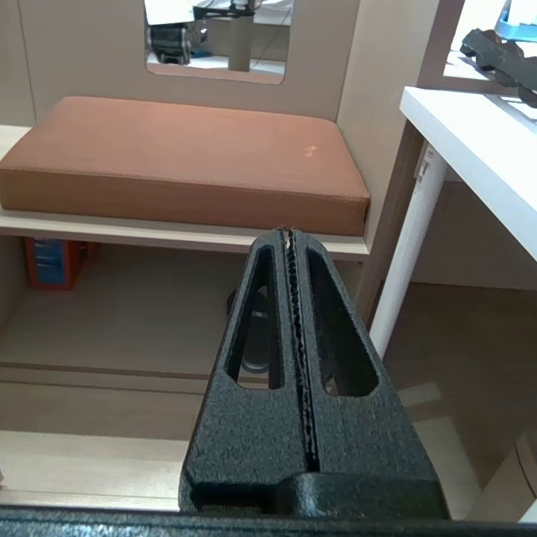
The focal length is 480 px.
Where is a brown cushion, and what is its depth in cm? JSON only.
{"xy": [180, 159], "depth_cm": 94.2}
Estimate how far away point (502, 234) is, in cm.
147.1
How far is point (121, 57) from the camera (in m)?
1.163
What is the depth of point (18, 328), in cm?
116.3
